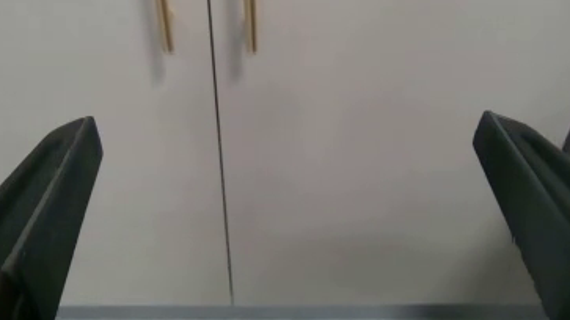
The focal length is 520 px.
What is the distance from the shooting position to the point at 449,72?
1.822 feet

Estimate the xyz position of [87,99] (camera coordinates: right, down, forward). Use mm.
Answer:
(-220, -67, 555)

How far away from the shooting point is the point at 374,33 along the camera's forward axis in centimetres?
52.1

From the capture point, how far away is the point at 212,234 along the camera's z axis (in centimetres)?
70.1

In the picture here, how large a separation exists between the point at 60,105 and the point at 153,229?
0.707 ft

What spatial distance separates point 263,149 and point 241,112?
0.193 feet

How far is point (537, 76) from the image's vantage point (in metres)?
0.563

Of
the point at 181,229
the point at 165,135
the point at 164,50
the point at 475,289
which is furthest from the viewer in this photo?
the point at 475,289

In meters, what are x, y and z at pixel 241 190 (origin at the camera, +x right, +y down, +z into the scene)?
(-0.058, 0.039, 0.651)

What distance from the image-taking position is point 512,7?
20.13 inches

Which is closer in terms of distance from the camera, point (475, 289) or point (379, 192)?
point (379, 192)

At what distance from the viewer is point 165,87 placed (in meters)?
0.549

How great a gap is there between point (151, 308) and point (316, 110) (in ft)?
1.673

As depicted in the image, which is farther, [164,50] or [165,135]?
[165,135]

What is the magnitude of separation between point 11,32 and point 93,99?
0.345ft

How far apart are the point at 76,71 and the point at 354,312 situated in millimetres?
620

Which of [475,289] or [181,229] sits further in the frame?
[475,289]

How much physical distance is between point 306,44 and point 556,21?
24.8cm

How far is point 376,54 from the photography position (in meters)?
0.536

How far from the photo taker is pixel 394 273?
0.770m

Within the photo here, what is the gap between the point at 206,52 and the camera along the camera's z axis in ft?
1.722

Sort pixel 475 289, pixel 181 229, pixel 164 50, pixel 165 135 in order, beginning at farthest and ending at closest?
1. pixel 475 289
2. pixel 181 229
3. pixel 165 135
4. pixel 164 50

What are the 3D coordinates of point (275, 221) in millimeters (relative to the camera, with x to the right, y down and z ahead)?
(-15, 83, 690)
